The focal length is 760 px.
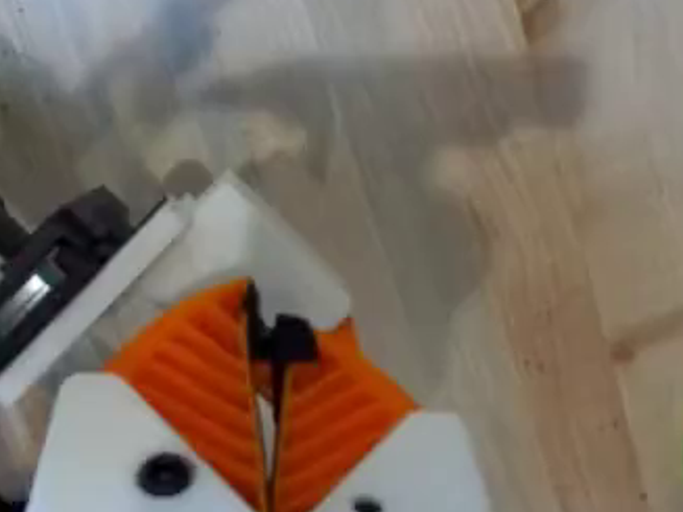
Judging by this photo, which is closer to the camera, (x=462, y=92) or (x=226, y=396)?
(x=226, y=396)

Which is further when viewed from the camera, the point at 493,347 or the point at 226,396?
the point at 493,347

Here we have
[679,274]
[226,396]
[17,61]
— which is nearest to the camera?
[226,396]

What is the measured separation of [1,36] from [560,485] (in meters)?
0.370

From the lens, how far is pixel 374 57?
370 millimetres

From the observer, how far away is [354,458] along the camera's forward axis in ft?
0.497

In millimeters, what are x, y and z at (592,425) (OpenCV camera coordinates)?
(129, 89, 412)

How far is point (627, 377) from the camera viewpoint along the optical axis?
1.335 ft

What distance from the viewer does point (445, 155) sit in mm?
381

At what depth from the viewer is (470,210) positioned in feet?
1.269

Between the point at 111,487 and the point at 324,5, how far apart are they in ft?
0.938

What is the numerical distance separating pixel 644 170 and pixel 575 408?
4.91 inches

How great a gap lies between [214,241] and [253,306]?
0.095 feet

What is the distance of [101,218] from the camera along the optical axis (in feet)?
0.712

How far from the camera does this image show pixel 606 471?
16.46 inches

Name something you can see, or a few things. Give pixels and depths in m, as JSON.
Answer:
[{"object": "small black screw", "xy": [280, 343], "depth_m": 0.175}, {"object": "white holder", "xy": [216, 230], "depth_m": 0.207}]

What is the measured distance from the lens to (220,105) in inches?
14.70

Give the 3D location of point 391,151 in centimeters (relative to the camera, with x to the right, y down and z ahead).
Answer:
(2.3, -5.1, 38.0)
